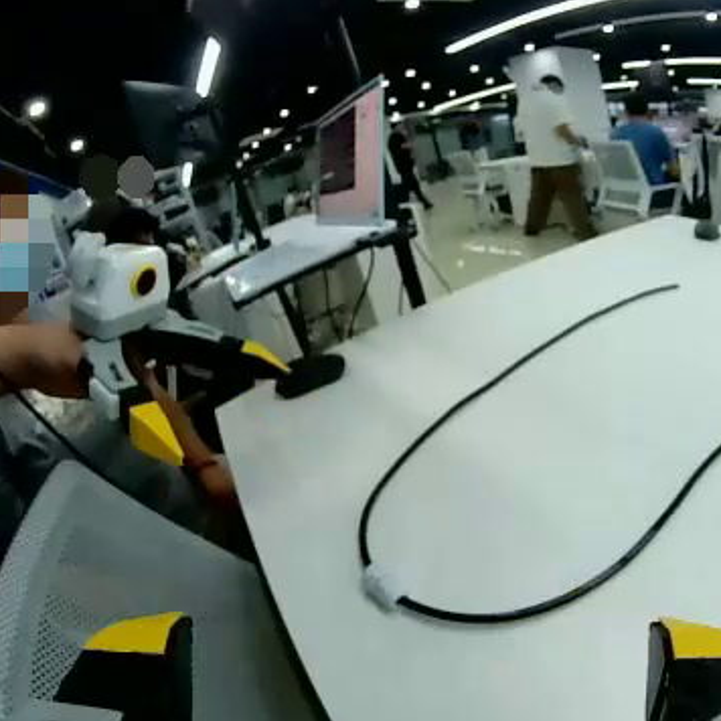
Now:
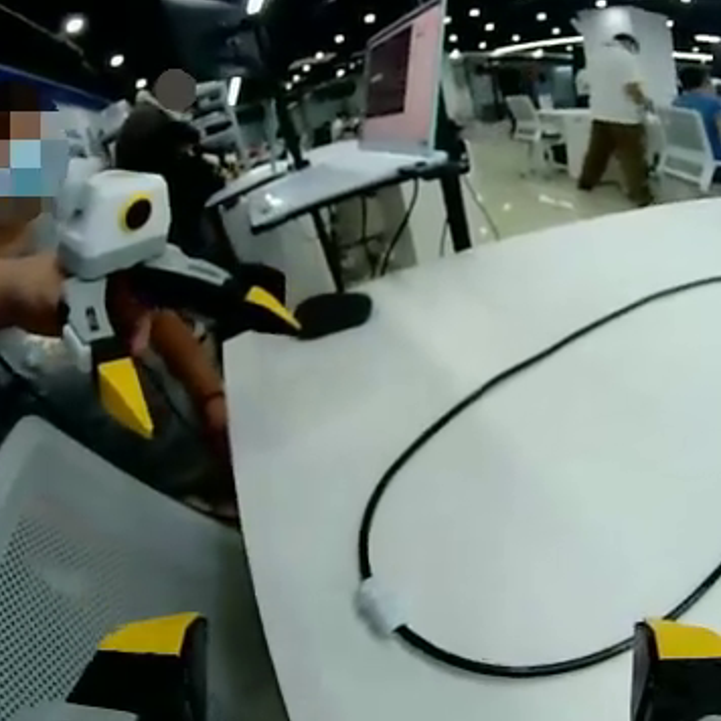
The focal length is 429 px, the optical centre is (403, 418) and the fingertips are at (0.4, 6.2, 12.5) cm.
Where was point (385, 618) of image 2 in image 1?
[388, 594]
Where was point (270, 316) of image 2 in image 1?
[266, 366]
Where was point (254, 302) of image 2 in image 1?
[250, 354]
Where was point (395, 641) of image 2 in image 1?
[399, 611]
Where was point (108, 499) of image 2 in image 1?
[141, 532]
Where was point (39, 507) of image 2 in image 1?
[79, 542]
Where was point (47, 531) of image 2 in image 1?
[88, 564]
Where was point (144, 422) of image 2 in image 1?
[178, 455]
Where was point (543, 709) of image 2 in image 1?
[534, 645]
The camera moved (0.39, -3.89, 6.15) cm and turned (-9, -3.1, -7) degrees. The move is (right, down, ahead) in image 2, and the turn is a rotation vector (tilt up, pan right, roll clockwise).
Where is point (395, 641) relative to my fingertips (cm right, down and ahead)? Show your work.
Same point in image 1: (399, 611)
Lens distortion: large, but it has little effect on this depth
With the camera's turn undone = (399, 611) rotated by (9, 3.1, 7) degrees = (404, 534)
Disparity in y = 534 - 641 = -107 px
Pixels from centre = 534 - 418 = 116 px
Depth = (focal length * move down - pixels from centre * move ahead) / disparity = (429 * (-3.89) - 116 * 6.15) / (-107) = (-1668.81 - 713.4) / (-107) = -2382.21 / (-107) = 22.3 cm
Right of the camera: about -0.4 cm
Down from the camera: about 12.9 cm
From the fingertips = (right, down, depth) - fingertips = (-0.4, 12.9, 22.3) - (0.4, 6.2, 12.5) = (-0.8, 6.7, 9.8) cm
Between the fingers? no
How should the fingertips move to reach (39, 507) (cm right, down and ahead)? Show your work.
Same point in image 1: (79, 542)
Lens distortion: too large to triangulate
Depth by eye: about 18.6 cm
Right of the camera: about -22.1 cm
Down from the camera: about 5.4 cm
From the fingertips = (right, down, depth) - fingertips = (-22.1, 5.4, 18.6) - (0.4, 6.2, 12.5) = (-22.5, -0.8, 6.1) cm
Between the fingers? no
